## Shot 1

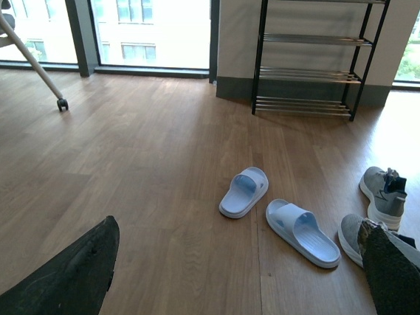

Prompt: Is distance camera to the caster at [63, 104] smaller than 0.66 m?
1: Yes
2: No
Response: 2: No

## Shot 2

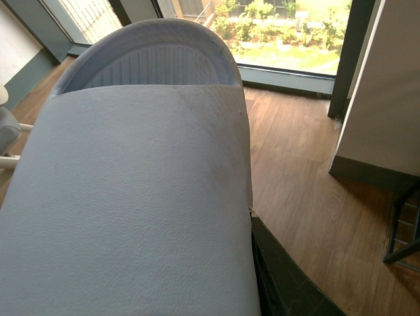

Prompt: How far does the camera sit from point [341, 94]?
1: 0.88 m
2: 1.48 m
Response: 1: 0.88 m

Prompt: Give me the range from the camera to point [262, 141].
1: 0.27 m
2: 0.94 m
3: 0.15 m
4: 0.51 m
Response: 2: 0.94 m

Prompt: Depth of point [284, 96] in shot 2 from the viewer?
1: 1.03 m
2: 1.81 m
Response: 1: 1.03 m

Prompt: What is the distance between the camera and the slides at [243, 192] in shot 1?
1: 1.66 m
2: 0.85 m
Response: 2: 0.85 m

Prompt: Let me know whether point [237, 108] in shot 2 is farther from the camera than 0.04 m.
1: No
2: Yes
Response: 2: Yes

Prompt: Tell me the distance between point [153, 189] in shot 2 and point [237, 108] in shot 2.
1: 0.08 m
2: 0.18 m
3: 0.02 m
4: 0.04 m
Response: 4: 0.04 m

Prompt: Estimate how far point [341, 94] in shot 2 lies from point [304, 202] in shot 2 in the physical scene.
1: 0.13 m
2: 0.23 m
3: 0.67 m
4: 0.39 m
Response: 4: 0.39 m

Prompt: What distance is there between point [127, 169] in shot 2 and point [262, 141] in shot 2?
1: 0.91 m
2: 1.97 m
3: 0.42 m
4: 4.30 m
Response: 1: 0.91 m

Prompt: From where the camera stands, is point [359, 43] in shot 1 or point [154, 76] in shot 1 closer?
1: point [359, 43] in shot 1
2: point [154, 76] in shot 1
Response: 1: point [359, 43] in shot 1

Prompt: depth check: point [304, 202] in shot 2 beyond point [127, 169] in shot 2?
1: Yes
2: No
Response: 1: Yes

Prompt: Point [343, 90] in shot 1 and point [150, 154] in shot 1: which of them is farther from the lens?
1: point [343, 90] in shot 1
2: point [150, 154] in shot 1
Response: 1: point [343, 90] in shot 1

